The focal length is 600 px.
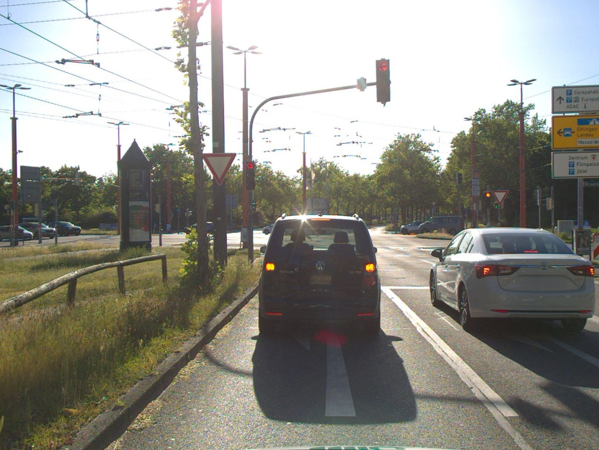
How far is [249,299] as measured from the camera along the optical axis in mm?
11848

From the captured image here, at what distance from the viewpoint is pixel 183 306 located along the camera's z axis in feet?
29.4

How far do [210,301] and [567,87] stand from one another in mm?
17305

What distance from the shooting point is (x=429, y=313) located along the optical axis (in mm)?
10406

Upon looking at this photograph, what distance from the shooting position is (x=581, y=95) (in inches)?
860

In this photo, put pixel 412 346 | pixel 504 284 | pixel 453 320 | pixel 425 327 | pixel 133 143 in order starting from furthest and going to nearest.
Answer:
pixel 133 143 → pixel 453 320 → pixel 425 327 → pixel 504 284 → pixel 412 346

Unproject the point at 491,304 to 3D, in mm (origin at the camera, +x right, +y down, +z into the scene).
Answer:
(2619, 1035, 8151)

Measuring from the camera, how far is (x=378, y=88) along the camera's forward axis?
1680 centimetres

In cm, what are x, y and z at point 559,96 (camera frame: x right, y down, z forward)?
(962, -452, 2200)

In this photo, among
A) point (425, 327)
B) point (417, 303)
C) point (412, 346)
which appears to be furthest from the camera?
point (417, 303)

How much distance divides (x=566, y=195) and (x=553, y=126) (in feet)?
163

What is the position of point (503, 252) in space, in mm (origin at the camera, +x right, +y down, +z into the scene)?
(2869, 368, 8401)

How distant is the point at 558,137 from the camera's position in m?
22.0

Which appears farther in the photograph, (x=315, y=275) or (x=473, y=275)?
(x=473, y=275)

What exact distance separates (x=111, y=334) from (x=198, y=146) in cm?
588

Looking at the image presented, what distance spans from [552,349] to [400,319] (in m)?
2.79

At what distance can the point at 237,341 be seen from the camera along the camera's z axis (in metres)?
8.00

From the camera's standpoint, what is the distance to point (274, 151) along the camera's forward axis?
33213 millimetres

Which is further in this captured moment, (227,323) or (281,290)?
(227,323)

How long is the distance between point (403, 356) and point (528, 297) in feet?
7.05

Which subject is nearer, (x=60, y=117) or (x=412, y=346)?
(x=412, y=346)

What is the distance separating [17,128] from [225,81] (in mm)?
42760

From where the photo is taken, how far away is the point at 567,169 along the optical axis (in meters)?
22.0
